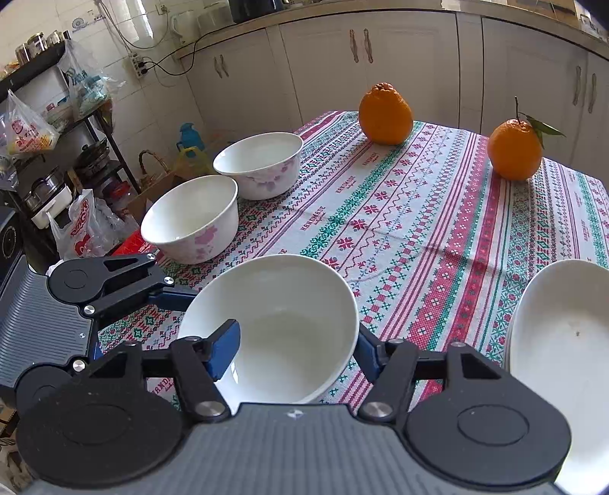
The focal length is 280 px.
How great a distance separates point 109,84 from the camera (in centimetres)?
82.9

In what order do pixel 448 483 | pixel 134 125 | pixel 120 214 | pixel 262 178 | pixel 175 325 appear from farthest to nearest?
pixel 134 125 → pixel 120 214 → pixel 262 178 → pixel 175 325 → pixel 448 483

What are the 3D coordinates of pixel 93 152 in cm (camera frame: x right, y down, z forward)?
(-102.5, -55.7, 110.1)

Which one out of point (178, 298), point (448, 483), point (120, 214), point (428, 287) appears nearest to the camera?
point (448, 483)

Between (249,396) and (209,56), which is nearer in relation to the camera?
(249,396)

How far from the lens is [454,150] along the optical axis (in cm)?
34.7

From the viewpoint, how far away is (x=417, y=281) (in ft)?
0.730

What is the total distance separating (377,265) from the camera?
9.55 inches

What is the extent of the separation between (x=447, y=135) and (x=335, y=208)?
10.34 inches

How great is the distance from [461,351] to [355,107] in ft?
3.980

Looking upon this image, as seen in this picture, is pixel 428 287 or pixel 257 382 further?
pixel 428 287

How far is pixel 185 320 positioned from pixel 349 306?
9.7cm

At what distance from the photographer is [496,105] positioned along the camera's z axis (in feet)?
2.211

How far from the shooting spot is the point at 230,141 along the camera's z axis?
67.09 inches

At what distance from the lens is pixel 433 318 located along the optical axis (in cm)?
19.6

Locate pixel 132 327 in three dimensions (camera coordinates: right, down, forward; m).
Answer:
(-0.165, 0.067, 0.250)

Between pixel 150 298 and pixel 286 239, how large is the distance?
0.505 ft

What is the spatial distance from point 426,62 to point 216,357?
1.083 m

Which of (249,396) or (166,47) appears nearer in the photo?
(249,396)

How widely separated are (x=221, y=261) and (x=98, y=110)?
1245 mm

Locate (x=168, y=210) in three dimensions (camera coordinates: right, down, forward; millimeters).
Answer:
(-147, -59, 305)

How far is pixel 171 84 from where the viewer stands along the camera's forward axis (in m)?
1.408

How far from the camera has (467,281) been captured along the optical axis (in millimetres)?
210
